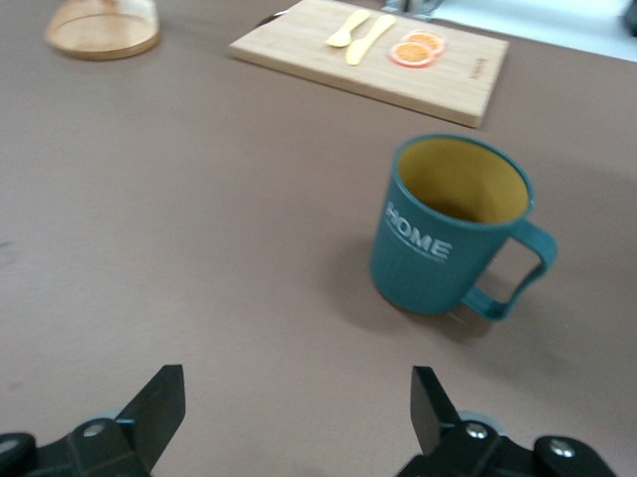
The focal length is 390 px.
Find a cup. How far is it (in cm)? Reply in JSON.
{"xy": [459, 199], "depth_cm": 26.8}
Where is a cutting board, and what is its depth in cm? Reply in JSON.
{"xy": [450, 89], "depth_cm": 45.9}
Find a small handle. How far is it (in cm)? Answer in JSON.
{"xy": [528, 234], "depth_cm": 21.0}
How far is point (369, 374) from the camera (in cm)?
24.1
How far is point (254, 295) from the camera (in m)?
0.27
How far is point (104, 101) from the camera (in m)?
0.42
